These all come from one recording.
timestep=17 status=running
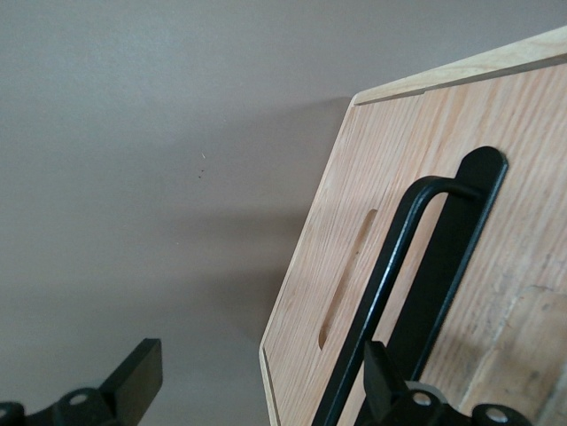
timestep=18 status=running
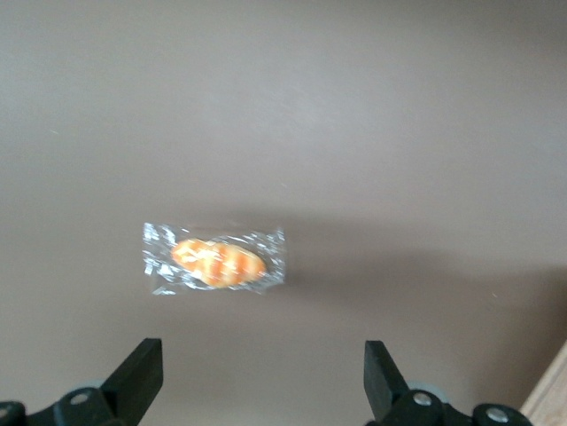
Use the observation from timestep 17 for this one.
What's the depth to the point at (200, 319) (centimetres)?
42.5 centimetres
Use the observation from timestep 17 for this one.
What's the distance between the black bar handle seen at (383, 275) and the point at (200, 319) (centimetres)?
32.1 centimetres
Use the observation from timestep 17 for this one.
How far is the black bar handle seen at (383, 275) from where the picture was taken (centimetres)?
16.0 centimetres
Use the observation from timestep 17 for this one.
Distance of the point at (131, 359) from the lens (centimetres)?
12.6 centimetres
